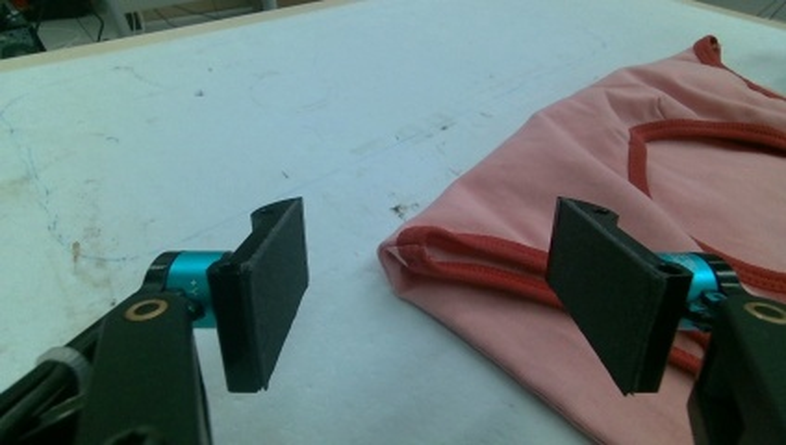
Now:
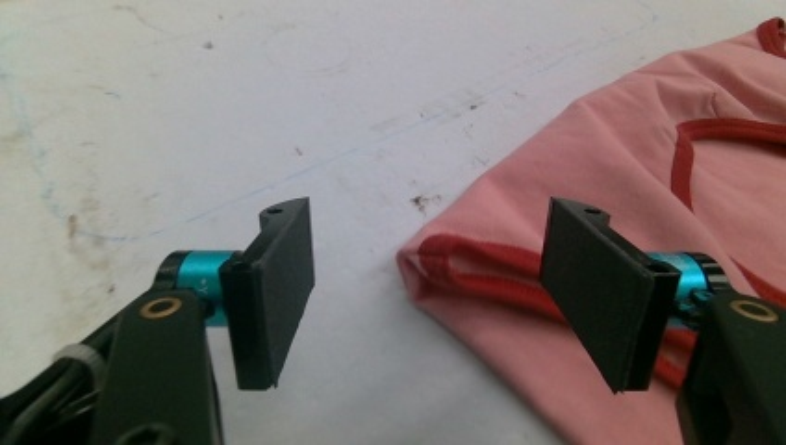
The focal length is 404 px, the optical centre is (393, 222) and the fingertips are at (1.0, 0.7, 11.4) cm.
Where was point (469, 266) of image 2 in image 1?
[446, 253]
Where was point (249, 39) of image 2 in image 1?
[236, 86]
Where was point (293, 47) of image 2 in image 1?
[277, 89]
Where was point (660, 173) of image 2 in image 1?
[617, 167]
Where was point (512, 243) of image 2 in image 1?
[484, 233]
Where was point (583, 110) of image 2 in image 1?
[542, 120]
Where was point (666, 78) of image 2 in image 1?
[615, 89]
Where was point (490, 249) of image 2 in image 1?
[463, 238]
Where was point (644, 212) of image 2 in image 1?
[602, 198]
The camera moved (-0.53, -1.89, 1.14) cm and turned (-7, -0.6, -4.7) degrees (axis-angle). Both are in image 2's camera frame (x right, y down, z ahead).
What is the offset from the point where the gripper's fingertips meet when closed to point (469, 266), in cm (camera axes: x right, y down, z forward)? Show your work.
Same point in image 1: (446, 253)
Lens distortion: small
With the camera's turn undone = (446, 253) rotated by (7, 0.6, 4.7) degrees = (449, 208)
Shift in y = 208 - 266 = -58 px
Pixels from centre = 208 - 222 = -14 px
Depth = (focal length * move down - pixels from centre * move ahead) / shift = (404 * (-1.89) - (-14) * 1.14) / (-58) = (-763.56 - (-15.96)) / (-58) = -747.6 / (-58) = 12.9 cm
Right of the camera = (x - centre x) * depth / focal length = (469 - 393) * 12.9 / 404 = 2.4 cm
Down from the camera = (y - centre y) * depth / focal length = (266 - 222) * 12.9 / 404 = 1.4 cm
From the fingertips = (right, down, depth) - fingertips = (2.4, 1.4, 12.9) - (1.0, 0.7, 11.4) = (1.4, 0.7, 1.5) cm
Would closing now pinch that exact spot? maybe
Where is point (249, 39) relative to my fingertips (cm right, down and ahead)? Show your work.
Same point in image 1: (236, 86)
Lens distortion: small
With the camera's turn undone = (236, 86) rotated by (7, 0.6, 4.7) degrees = (247, 16)
Shift in y = 16 - 39 = -23 px
Pixels from centre = 16 - 222 = -206 px
Depth = (focal length * move down - pixels from centre * move ahead) / shift = (404 * (-1.89) - (-206) * 1.14) / (-23) = (-763.56 - (-234.84)) / (-23) = -528.72 / (-23) = 23.0 cm
Right of the camera = (x - centre x) * depth / focal length = (249 - 393) * 23.0 / 404 = -8.2 cm
Down from the camera = (y - centre y) * depth / focal length = (39 - 222) * 23.0 / 404 = -10.4 cm
From the fingertips = (right, down, depth) - fingertips = (-8.2, -10.4, 23.0) - (1.0, 0.7, 11.4) = (-9.2, -11.1, 11.6) cm
Would closing now pinch that exact spot? no
